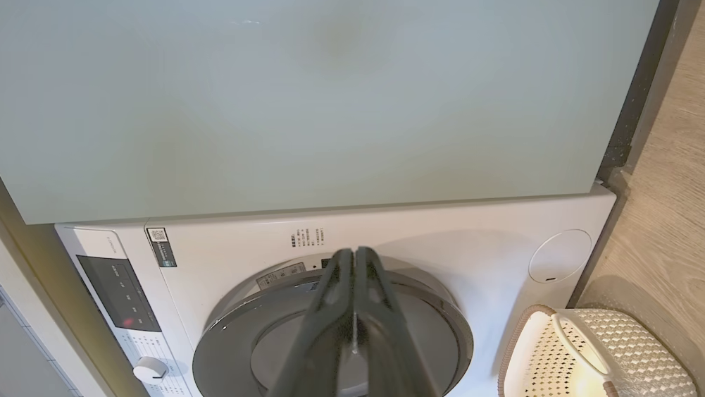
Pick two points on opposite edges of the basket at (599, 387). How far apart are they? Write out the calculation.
Physical size ≈ 31.5 cm
Opposite edges: (498, 387), (694, 387)
Apparent size = 694 − 498 = 196 px
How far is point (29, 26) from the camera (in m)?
0.31
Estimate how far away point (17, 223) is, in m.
0.42
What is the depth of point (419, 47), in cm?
36.9
